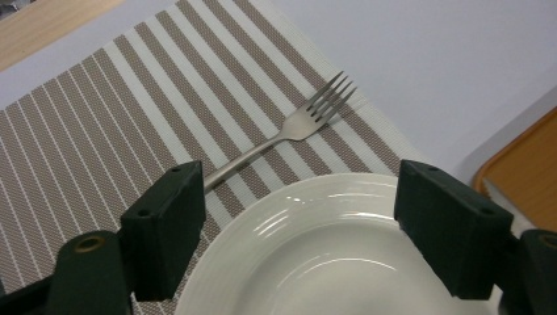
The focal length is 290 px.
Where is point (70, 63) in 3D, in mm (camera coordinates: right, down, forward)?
(-203, -92, 275)

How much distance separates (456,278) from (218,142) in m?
0.196

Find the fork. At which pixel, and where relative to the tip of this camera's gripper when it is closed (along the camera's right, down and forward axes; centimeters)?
(296, 125), offset (0.5, -3.4, 12.1)

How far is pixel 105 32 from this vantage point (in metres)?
0.284

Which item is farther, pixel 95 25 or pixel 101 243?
pixel 95 25

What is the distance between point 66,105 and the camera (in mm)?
259

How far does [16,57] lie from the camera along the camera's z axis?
29.0 cm

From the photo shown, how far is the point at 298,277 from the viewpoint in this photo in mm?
187

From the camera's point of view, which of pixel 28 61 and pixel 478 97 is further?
pixel 28 61

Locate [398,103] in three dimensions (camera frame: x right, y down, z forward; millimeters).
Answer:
(98, -45, 233)

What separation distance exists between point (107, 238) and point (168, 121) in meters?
0.196

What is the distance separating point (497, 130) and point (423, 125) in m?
0.055

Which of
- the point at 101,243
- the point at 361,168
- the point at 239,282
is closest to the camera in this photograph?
the point at 101,243

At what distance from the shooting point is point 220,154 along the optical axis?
0.233 meters

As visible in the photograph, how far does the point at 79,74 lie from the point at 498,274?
0.333m

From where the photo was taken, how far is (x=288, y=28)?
0.871 feet

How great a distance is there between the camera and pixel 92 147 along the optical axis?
0.801 feet

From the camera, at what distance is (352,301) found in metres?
0.185
